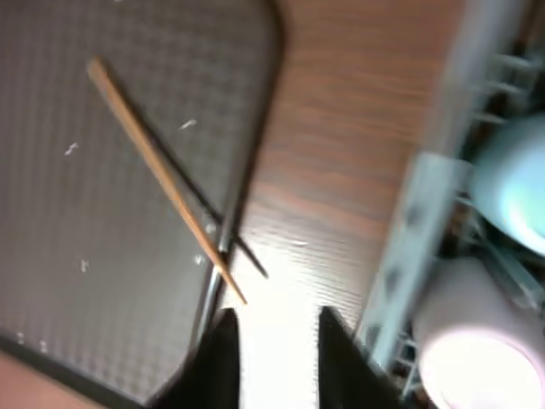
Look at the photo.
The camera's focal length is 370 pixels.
[INFO] the spot at (x=530, y=88)/the spot at (x=479, y=360) farther from lens: The spot at (x=530, y=88).
[INFO] proximity winner the spot at (x=489, y=31) vs the spot at (x=206, y=317): The spot at (x=489, y=31).
[INFO] the spot at (x=141, y=369) depth from viewpoint: 36.9 cm.
[INFO] the spot at (x=221, y=143) distance from viewpoint: 29.6 cm.
[INFO] estimated depth of the spot at (x=63, y=347): 39.7 cm.
